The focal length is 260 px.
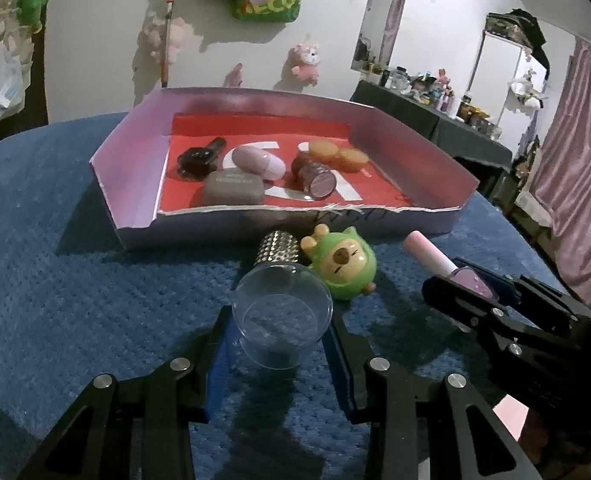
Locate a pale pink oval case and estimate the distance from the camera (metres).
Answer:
(256,161), 0.222 metres

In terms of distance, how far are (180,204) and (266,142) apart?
0.172 metres

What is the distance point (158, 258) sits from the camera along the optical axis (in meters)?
0.160

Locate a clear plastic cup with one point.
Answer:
[280, 315]

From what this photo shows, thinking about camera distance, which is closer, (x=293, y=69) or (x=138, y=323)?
(x=138, y=323)

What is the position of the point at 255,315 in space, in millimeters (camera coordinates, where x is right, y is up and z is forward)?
(-15, -29, 97)

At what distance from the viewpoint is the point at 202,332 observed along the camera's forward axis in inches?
5.12

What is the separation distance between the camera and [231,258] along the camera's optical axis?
17.5cm

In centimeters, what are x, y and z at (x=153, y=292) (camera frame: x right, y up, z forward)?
(-8.4, -3.1, 14.0)

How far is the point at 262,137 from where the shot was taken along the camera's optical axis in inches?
13.24

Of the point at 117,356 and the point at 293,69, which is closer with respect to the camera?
the point at 117,356

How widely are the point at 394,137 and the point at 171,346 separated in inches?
13.82

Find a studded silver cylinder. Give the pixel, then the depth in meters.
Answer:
[277,249], 0.158 meters

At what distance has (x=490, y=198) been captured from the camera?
6.068ft

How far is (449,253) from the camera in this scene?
23.6 centimetres

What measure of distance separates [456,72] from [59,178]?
2561 millimetres

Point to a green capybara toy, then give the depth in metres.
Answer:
(343, 266), 0.150 metres

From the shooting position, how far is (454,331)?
16.4cm

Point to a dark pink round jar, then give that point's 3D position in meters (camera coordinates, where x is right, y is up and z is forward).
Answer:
(315, 177), at (0.018, 0.056, 0.235)

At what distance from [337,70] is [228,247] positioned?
5.257 feet

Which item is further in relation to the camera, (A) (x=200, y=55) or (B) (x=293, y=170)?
(A) (x=200, y=55)

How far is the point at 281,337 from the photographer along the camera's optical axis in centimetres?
9.4

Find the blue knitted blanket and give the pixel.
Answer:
(44,272)
